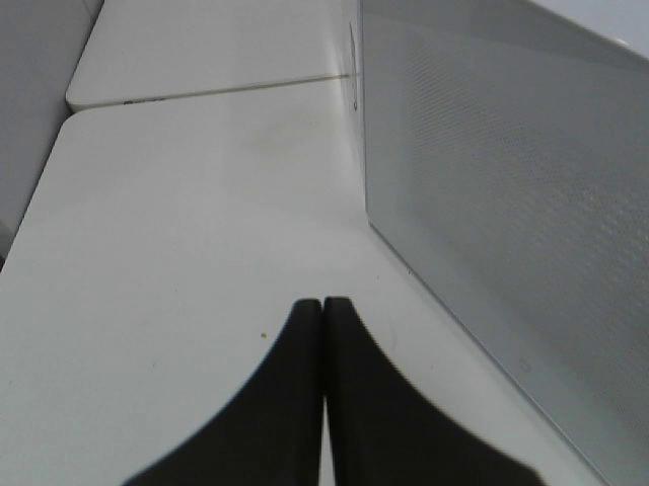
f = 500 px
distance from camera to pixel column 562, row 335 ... 28.3 centimetres
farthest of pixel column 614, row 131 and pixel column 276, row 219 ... Pixel column 276, row 219
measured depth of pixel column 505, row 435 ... 33.2 centimetres
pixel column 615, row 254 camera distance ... 22.5 centimetres
